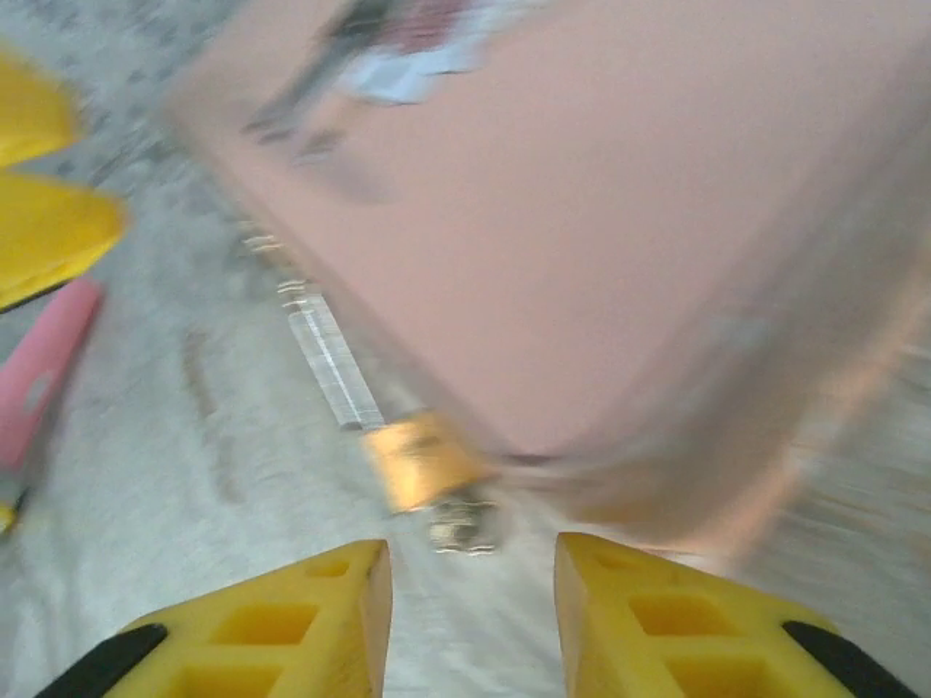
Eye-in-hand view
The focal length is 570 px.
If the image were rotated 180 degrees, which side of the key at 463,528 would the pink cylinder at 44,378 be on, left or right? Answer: Right
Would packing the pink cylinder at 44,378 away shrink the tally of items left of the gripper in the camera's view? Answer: Yes
